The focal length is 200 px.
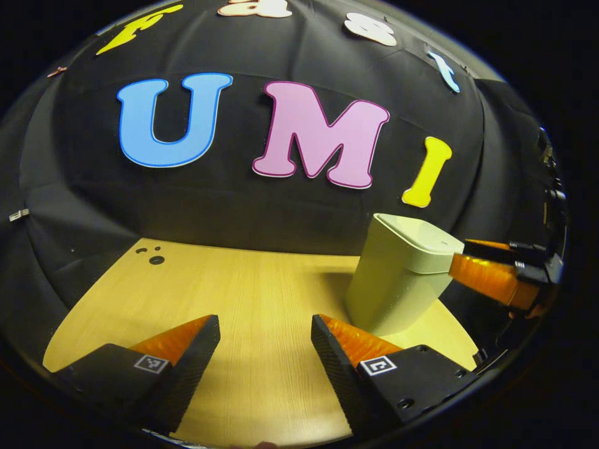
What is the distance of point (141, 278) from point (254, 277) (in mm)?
343

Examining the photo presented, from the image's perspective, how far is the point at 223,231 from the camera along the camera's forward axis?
583mm

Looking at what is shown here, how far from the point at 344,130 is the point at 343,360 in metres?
0.541

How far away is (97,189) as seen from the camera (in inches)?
14.48

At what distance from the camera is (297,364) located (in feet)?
0.986

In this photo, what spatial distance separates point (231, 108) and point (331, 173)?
32.3 centimetres

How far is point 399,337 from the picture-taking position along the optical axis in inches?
15.31

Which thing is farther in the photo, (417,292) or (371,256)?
(371,256)

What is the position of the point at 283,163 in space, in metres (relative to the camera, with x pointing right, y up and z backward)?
(-0.037, 0.178, -0.492)

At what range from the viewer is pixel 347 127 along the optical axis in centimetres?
46.8

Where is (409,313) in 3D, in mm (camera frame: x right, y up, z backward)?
(261, -221, -361)

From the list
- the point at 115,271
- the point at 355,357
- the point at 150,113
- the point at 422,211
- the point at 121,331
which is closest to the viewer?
the point at 355,357

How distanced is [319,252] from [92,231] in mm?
830

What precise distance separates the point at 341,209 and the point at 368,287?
0.295 metres

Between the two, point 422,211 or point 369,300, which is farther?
point 422,211

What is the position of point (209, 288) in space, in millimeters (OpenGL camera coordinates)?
(-233, -194, -463)

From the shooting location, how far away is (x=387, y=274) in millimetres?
360

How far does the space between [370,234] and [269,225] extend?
0.985ft

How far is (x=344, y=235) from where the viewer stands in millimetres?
671

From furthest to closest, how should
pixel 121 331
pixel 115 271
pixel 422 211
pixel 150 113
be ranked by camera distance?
pixel 422 211 → pixel 115 271 → pixel 150 113 → pixel 121 331

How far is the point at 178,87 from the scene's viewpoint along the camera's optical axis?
313 millimetres

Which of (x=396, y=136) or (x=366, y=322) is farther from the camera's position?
(x=396, y=136)

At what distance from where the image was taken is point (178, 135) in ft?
1.244
